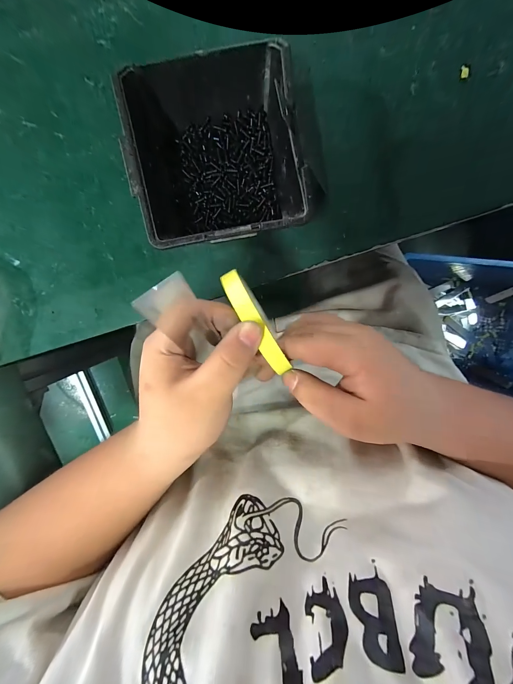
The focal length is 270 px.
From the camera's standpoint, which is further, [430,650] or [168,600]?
[168,600]

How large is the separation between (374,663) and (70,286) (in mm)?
327

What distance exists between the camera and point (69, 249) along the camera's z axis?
251 mm

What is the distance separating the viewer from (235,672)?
126 mm

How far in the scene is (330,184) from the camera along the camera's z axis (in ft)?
0.810

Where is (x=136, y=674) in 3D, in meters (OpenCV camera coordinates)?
(-0.059, 0.164, 0.134)

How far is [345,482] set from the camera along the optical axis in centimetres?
20.2

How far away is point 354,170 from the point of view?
0.246m

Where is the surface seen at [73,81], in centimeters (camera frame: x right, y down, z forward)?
(-15.6, -22.2, 23.2)

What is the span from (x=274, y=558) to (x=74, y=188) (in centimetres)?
33.1

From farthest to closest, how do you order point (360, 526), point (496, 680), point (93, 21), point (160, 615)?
point (93, 21)
point (360, 526)
point (160, 615)
point (496, 680)

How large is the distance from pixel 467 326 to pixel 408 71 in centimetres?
102.4

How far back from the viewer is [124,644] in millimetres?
145

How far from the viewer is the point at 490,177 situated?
258 mm

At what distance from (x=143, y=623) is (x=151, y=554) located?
38 mm

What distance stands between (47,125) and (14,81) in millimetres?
38

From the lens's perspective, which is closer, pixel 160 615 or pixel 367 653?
pixel 367 653

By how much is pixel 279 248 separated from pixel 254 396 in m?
0.151

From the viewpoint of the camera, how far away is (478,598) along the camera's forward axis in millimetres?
127

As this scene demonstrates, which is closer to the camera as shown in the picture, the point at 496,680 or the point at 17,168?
the point at 496,680

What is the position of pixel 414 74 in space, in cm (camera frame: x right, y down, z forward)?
(13.7, -23.1, 23.5)

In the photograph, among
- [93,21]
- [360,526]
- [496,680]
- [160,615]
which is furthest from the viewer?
[93,21]

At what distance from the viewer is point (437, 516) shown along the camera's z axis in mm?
161
